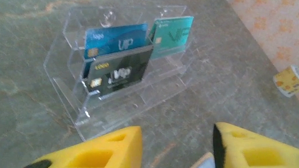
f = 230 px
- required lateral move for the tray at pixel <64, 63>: left
